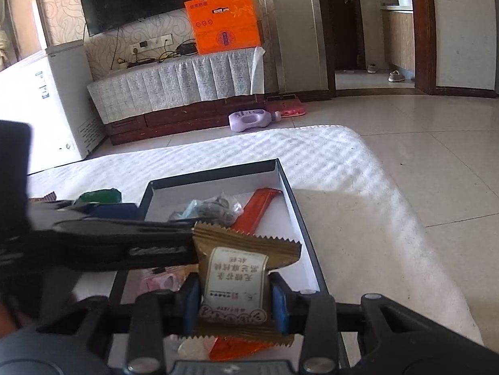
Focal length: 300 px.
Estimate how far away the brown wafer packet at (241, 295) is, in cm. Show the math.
Physical span ≈ 4.5 cm
Edges: (238, 336), (247, 234)
Span in the image = √((247 − 238)² + (336 − 234)²) = 102 px
Depth = focal length × physical span / span in the image = 300 × 4.5 / 102 = 13.2 cm
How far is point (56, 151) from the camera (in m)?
1.870
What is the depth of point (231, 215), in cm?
31.9
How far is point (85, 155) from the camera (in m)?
1.957
